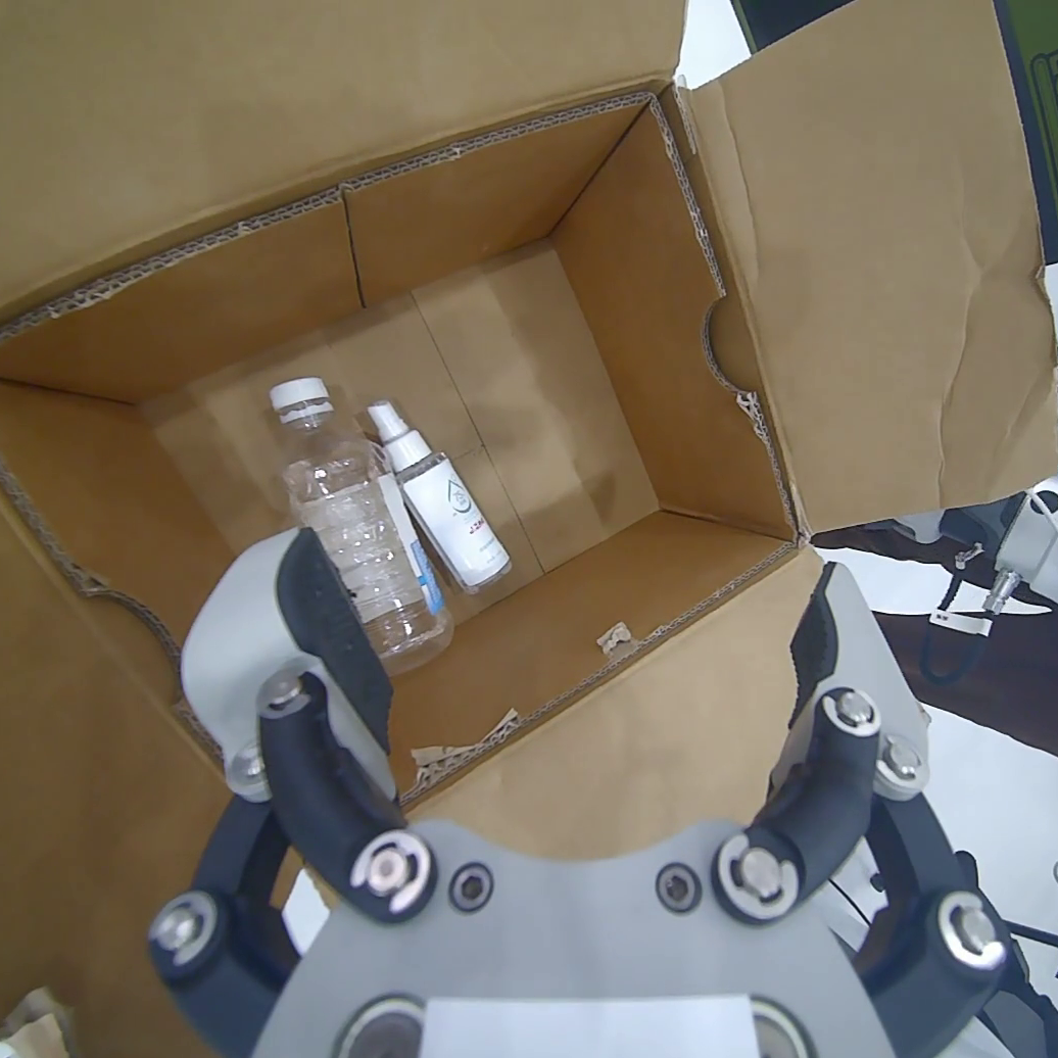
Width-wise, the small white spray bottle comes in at 3.6 centimeters.
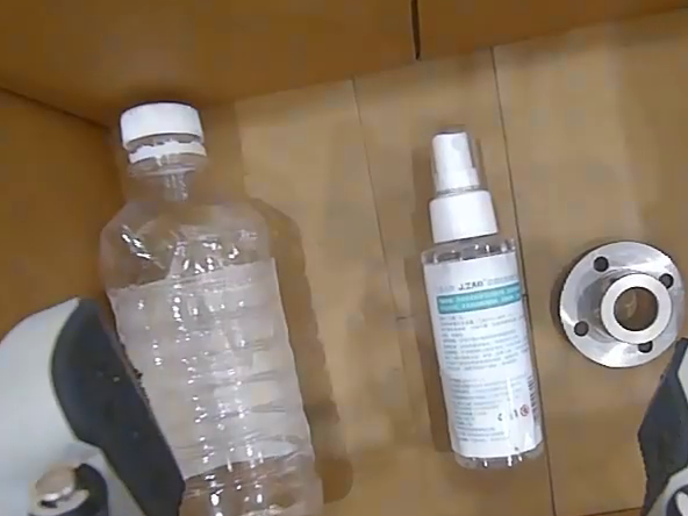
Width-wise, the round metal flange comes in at 5.8 centimeters.
